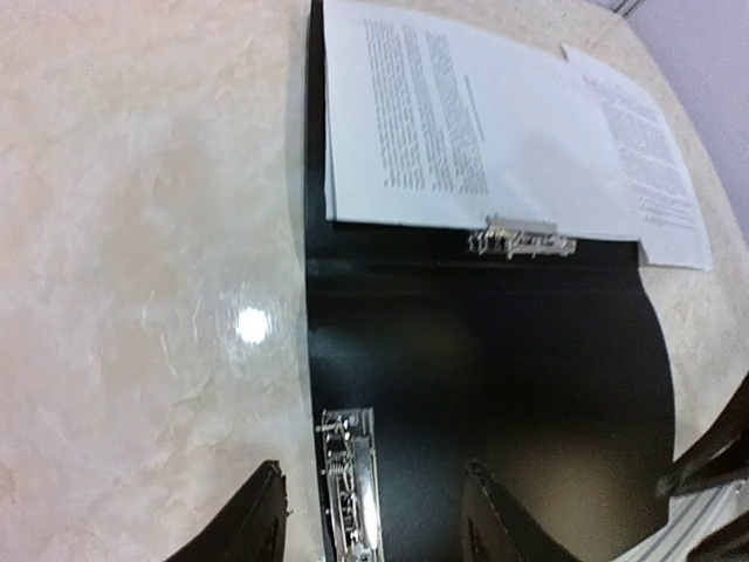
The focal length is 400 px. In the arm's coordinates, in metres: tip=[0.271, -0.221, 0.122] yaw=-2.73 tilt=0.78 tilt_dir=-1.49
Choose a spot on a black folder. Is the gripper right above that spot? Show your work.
Black folder: pixel (521, 363)
Where the gripper would land: (303, 433)
Error right in the picture ~ 0.147 m
Error up in the picture ~ 0.041 m
Picture right, in the arm's axes = (cos(yaw), sin(yaw)) = (cos(-2.73), sin(-2.73)) = (-0.916, -0.400)
Picture up, in the arm's axes = (-sin(yaw), cos(yaw)) = (0.400, -0.916)
Move = error right * picture right + error up * picture up = 0.147 * (-0.916, -0.400) + 0.041 * (0.400, -0.916) = (-0.118, -0.096) m
Goal = tip + move = (0.271, -0.221) + (-0.118, -0.096) = (0.153, -0.317) m
Distance to move = sqrt((-0.118)**2 + (-0.096)**2) = 0.152 m
Lined up (within 0.02 m)? 0.152 >= 0.02, so no
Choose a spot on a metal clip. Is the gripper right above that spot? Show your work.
Metal clip: pixel (346, 430)
Where the gripper would land: (303, 433)
Error right in the picture ~ 0.024 m
Error up in the picture ~ 0.003 m
Picture right, in the arm's axes = (cos(yaw), sin(yaw)) = (cos(-2.73), sin(-2.73)) = (-0.916, -0.400)
Picture up, in the arm's axes = (-sin(yaw), cos(yaw)) = (0.400, -0.916)
Move = error right * picture right + error up * picture up = 0.024 * (-0.916, -0.400) + 0.003 * (0.400, -0.916) = (-0.021, -0.012) m
Goal = tip + move = (0.271, -0.221) + (-0.021, -0.012) = (0.250, -0.233) m
Distance to move = sqrt((-0.021)**2 + (-0.012)**2) = 0.024 m
Lined up (within 0.02 m)? 0.024 >= 0.02, so no
